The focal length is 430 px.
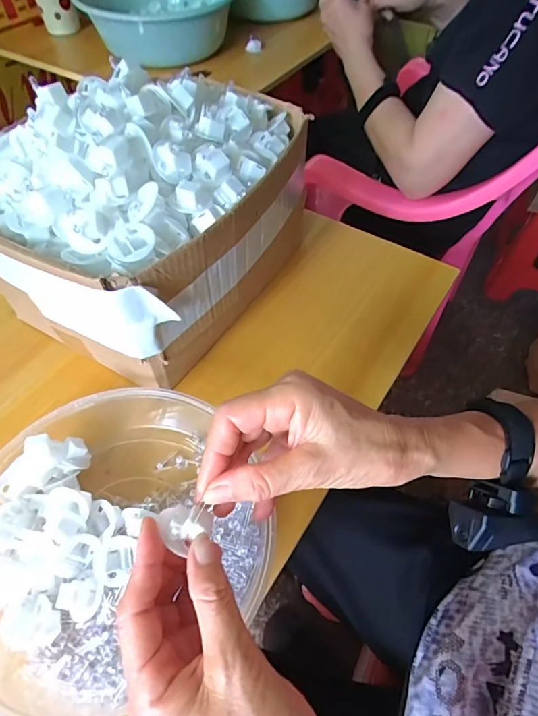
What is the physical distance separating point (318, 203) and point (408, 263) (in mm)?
327

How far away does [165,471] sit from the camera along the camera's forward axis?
14.24 inches

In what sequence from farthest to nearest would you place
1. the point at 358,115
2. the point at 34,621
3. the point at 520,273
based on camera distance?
the point at 520,273 > the point at 358,115 > the point at 34,621

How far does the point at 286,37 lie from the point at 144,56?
0.316 metres

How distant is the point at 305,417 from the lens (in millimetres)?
230

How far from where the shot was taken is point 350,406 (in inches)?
9.42

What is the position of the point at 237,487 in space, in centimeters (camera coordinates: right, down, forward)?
(-1.6, 7.0, 22.5)

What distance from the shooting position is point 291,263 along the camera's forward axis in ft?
1.751

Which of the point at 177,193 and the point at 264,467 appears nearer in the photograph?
the point at 264,467

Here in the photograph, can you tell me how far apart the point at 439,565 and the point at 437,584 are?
0.060ft

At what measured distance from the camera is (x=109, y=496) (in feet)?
1.144

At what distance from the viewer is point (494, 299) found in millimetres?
1187

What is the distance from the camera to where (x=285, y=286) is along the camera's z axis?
51.2 cm

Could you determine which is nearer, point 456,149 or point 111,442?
point 111,442

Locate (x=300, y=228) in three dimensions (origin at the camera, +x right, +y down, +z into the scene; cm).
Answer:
(4.1, -16.1, 54.9)

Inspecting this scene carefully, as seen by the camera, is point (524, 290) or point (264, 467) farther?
point (524, 290)

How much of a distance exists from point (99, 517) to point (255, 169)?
0.310m

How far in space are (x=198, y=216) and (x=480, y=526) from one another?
303mm

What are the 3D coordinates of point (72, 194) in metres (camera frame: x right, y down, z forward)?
(-0.143, -0.118, 0.323)

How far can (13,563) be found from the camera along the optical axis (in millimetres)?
306

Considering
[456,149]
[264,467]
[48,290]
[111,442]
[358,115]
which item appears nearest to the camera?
[264,467]

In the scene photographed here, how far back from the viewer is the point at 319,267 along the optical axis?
20.48 inches

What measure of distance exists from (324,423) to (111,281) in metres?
0.171
